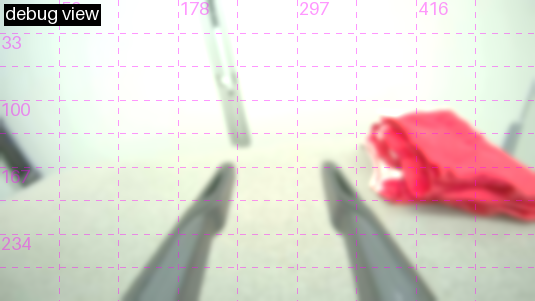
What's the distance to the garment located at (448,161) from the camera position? 24.3 cm
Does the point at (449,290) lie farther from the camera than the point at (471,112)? nope
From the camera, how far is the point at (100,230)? 31.1 cm
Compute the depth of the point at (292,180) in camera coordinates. 35.1 cm
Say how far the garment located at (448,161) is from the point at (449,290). 13.4 cm
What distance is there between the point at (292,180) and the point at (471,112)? 75.3 cm
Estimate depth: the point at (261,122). 79.2 cm
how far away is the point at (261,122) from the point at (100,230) 57.3 cm
